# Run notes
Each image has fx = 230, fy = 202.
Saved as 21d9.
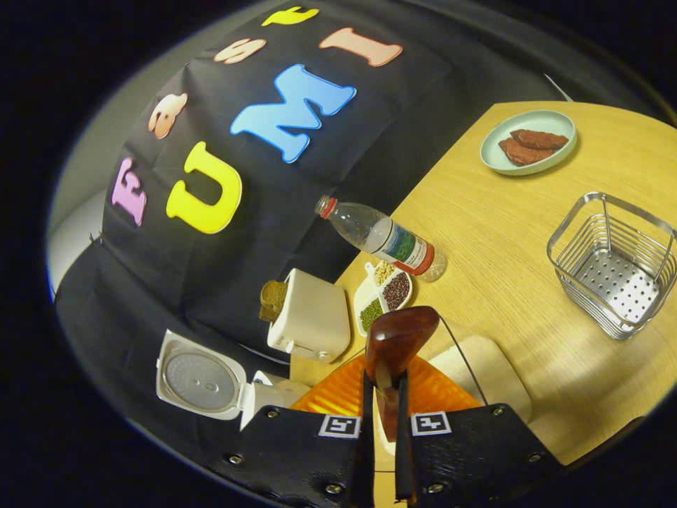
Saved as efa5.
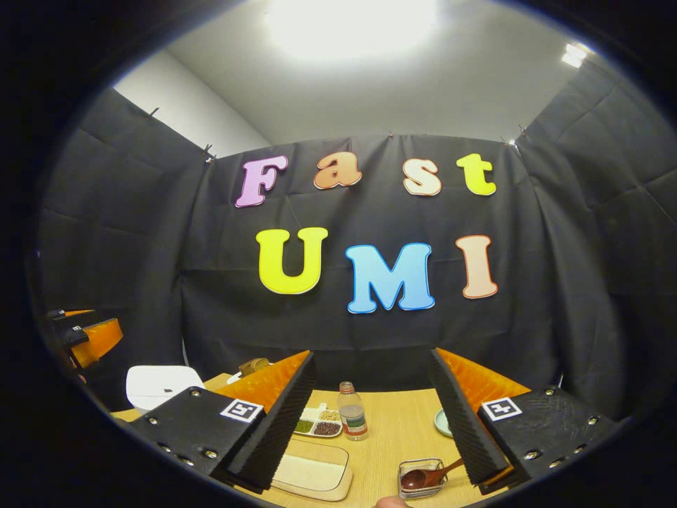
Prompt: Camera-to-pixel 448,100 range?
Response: Measured from the camera, pixel 448,100 is 1.555m away.

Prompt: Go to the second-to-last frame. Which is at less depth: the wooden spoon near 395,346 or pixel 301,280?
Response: Looking at the wooden spoon near 395,346 and pixel 301,280, the camera sits closer to the wooden spoon near 395,346.

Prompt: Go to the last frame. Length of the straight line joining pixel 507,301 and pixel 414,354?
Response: Pixel 414,354 lies at a distance from pixel 507,301 of about 0.457m.

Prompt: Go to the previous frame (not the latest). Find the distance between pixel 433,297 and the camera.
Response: The distance from the camera to pixel 433,297 is 0.321m.

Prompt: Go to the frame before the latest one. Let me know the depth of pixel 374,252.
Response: The distance between the lens and pixel 374,252 is 0.302m.

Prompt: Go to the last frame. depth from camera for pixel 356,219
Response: The estimated depth of pixel 356,219 from the camera is 0.956m.

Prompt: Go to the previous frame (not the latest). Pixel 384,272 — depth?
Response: Seen from the camera, pixel 384,272 lies at a depth of 0.463m.

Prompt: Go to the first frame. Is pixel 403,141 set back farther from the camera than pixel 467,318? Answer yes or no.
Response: yes

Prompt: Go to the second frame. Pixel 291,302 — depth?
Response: As far as I can tell, pixel 291,302 is 0.936m from the camera.

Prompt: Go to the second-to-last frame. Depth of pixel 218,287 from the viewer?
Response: The depth of pixel 218,287 is 0.874m.

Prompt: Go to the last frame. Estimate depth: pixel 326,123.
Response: The z-distance from the camera to pixel 326,123 is 2.264m.

